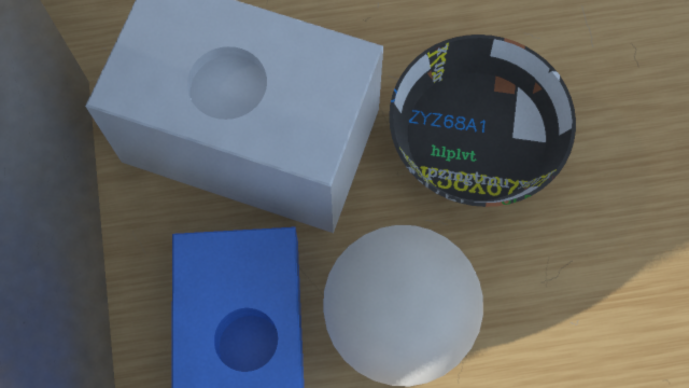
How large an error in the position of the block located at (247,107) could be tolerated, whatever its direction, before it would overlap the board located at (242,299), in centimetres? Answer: 0.5
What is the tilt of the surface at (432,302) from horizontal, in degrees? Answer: 22
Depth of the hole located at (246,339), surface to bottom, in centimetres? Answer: 1.0
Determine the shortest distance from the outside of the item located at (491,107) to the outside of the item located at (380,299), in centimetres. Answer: 1.2
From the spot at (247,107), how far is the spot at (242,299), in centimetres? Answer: 4.9
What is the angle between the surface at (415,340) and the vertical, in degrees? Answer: 53
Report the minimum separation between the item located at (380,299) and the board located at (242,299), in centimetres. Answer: 0.7
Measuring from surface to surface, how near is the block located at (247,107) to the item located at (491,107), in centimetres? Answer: 0.4
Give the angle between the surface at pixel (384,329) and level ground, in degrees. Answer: 35
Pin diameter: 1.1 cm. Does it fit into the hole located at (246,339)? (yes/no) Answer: Yes
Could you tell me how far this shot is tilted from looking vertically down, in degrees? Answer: 19
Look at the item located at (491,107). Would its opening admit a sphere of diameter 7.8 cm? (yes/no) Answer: No
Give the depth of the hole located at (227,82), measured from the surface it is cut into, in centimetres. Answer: 0.5
